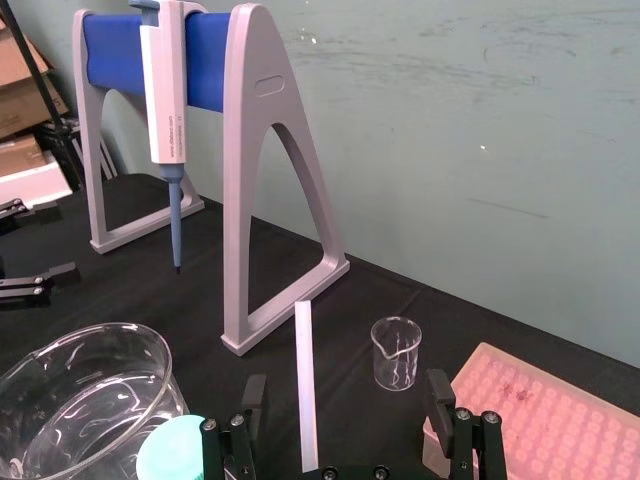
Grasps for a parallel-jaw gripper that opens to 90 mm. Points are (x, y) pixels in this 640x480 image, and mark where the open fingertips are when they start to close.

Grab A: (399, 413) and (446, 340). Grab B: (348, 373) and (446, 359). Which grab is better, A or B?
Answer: B

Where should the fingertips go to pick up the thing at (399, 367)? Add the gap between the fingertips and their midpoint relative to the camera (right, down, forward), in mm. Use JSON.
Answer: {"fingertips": [[358, 355], [432, 362]], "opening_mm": 60, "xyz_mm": [58, 92, 323]}

